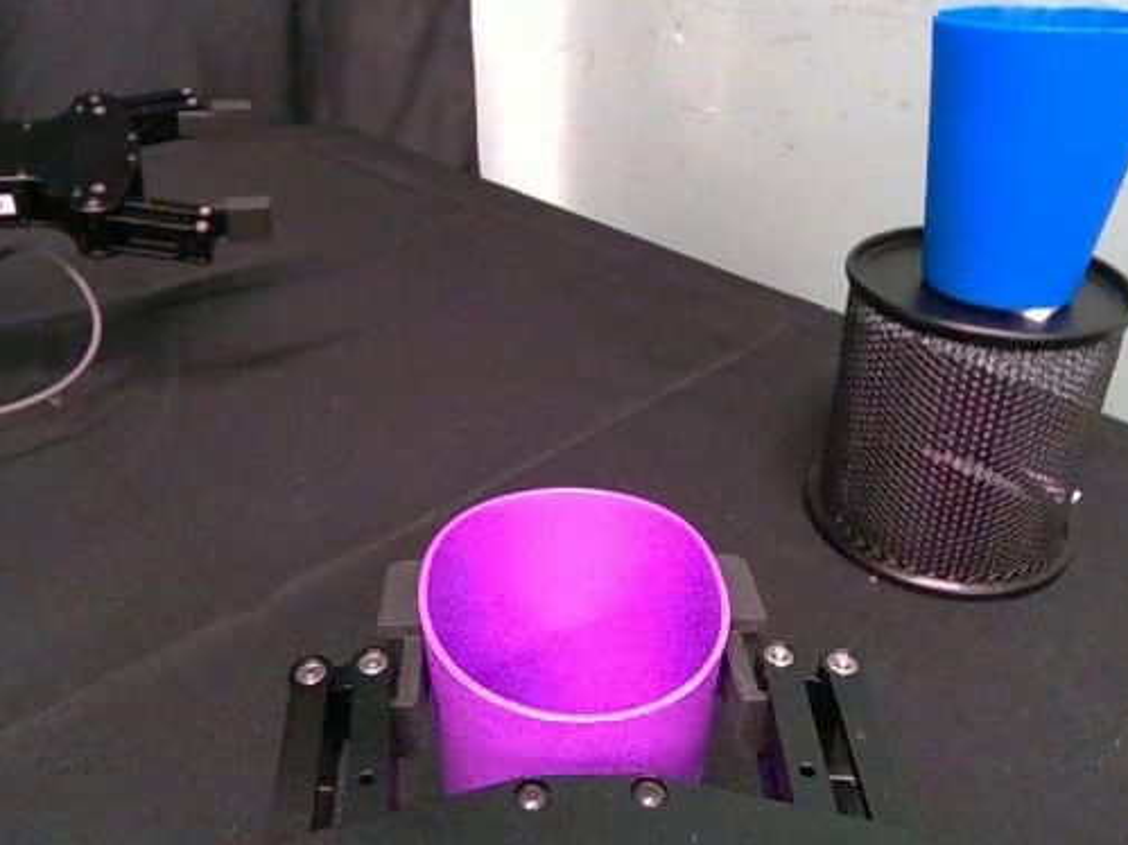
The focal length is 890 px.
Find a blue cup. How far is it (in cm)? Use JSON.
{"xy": [1043, 150], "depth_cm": 23.8}
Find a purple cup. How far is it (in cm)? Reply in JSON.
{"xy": [570, 631], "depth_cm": 17.5}
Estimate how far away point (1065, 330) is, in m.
0.249
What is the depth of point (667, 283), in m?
0.521
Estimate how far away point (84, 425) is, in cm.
39.6
